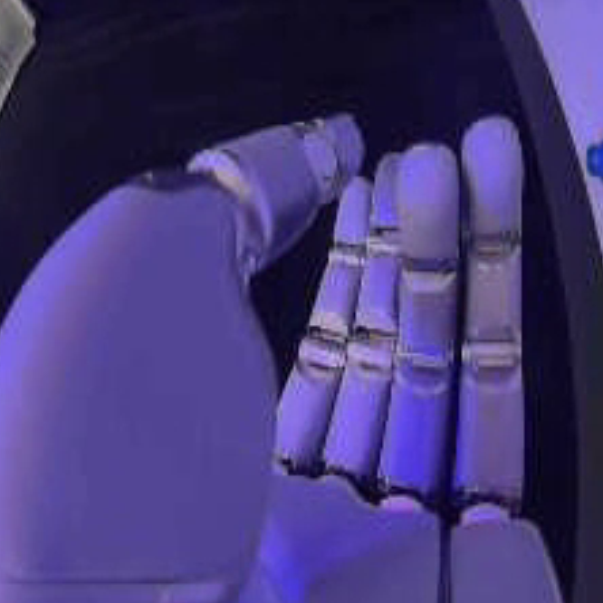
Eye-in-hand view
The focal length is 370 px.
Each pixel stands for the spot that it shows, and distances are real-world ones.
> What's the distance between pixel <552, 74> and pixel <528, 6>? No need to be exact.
approx. 70 mm
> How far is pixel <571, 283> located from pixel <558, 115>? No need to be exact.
approx. 118 mm
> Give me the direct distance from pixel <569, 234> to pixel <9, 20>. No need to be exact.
approx. 2030 mm
